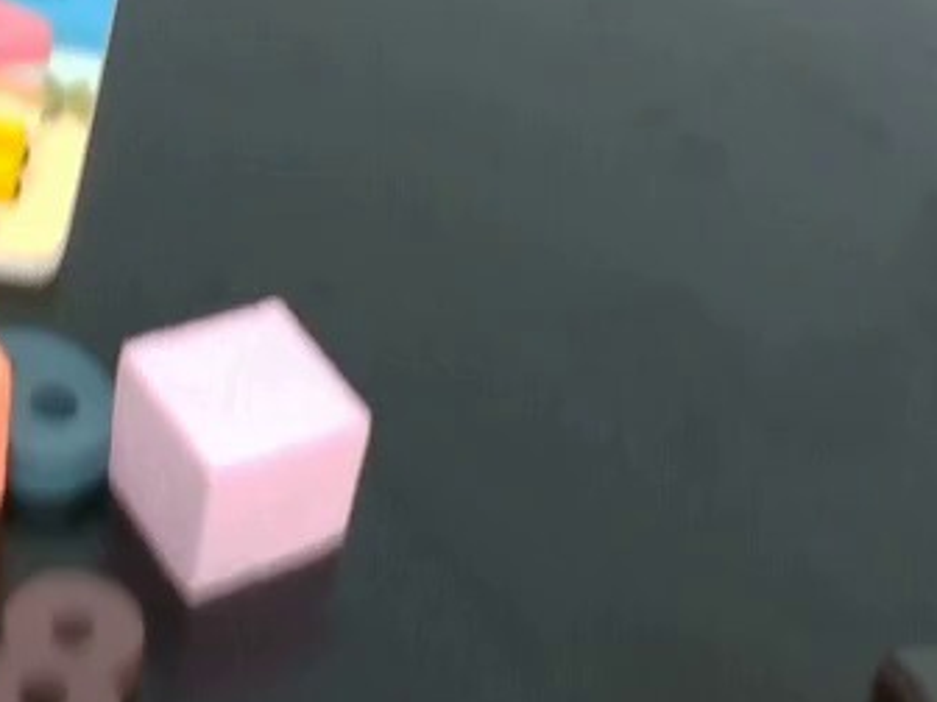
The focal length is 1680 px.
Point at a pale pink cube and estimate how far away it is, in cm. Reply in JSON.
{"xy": [241, 444], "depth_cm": 30.1}
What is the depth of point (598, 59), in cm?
48.7
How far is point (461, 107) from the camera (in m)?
0.457
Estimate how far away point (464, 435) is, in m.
0.358
